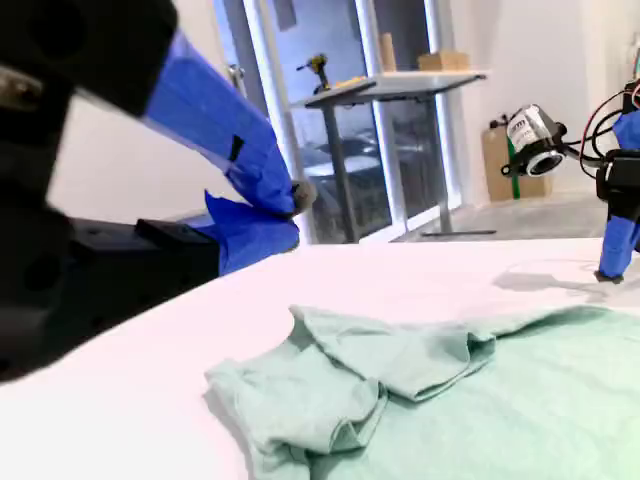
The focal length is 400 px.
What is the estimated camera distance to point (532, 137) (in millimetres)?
239

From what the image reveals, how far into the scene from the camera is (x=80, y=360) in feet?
1.099

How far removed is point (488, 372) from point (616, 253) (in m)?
0.111

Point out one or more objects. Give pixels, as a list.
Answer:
- collar (351,371)

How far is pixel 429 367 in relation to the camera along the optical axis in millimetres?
209

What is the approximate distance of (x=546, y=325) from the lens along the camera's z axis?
222 millimetres

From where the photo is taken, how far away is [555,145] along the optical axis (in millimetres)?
236

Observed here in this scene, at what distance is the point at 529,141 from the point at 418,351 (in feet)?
0.473

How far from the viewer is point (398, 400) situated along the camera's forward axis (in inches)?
7.67

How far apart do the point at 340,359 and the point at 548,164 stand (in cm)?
17.5

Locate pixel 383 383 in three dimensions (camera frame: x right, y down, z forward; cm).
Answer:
(3.2, 7.2, 20.5)

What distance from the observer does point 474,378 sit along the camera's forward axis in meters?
0.197

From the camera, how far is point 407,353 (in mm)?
226

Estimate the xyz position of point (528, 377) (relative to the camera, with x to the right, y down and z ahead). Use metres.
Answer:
(0.098, 0.063, 0.187)
